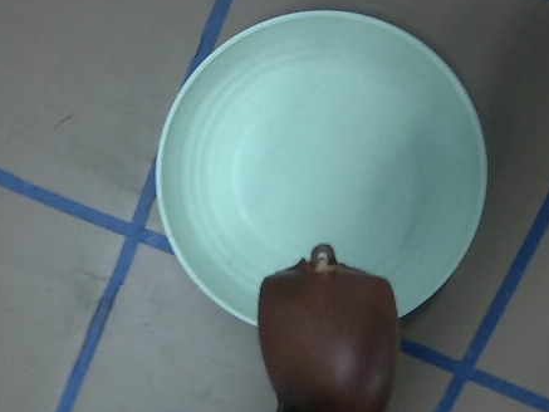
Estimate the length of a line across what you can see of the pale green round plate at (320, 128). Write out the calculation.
Actual span ≈ 19.8 cm
Opposite edges: (158, 174), (485, 155)
Apparent span = √((485 − 158)² + (174 − 155)²) = 328 px
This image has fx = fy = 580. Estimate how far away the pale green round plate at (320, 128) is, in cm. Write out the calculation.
Depth = focal length × actual span ÷ apparent span = 580 × 19.8 ÷ 328 = 35.0 cm
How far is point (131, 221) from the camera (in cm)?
39.2
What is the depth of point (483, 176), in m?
0.347
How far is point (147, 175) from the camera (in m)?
0.386
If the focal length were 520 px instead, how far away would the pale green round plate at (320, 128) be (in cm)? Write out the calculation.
Depth = focal length × actual span ÷ apparent span = 520 × 19.8 ÷ 328 = 31.4 cm
